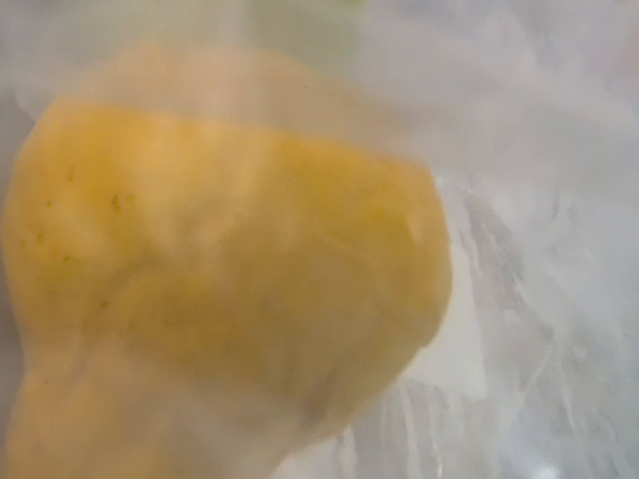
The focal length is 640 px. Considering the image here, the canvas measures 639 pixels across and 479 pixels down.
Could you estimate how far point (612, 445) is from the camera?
32.0 cm

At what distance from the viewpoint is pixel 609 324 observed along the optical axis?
14.39 inches

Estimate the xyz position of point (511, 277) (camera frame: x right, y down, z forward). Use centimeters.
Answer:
(7.4, 1.4, 29.2)

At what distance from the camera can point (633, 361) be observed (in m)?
0.37

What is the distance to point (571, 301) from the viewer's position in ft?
1.10

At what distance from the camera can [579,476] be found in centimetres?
28.2

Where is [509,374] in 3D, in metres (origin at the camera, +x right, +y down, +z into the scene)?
(0.066, 0.047, 0.264)

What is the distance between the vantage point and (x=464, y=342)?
0.24 m

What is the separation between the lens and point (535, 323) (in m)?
0.30

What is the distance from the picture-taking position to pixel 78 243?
3.40 inches

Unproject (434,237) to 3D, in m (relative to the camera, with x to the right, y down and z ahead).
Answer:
(0.016, 0.000, 0.106)

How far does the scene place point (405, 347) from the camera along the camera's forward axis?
10.5 centimetres
